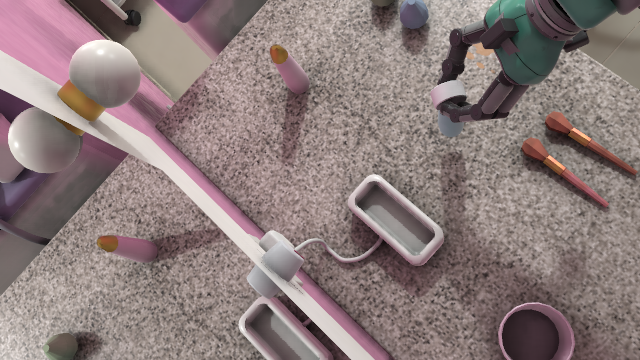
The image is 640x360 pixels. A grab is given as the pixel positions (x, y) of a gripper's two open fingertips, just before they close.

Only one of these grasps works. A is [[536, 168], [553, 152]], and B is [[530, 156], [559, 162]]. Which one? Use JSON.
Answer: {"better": "A", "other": "too_narrow"}

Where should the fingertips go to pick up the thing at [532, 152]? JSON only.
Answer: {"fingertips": [[555, 184], [575, 164]]}

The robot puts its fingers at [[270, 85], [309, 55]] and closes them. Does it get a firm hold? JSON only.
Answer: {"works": false, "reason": "misses"}

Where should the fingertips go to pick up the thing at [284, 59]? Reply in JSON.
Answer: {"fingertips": [[265, 77], [302, 44]]}

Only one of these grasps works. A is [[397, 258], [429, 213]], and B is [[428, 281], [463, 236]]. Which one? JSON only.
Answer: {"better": "A", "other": "slips"}

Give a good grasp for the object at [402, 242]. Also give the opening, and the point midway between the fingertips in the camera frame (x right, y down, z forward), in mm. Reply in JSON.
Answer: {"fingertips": [[374, 242], [419, 201]], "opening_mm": 82, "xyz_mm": [104, 56, 827]}

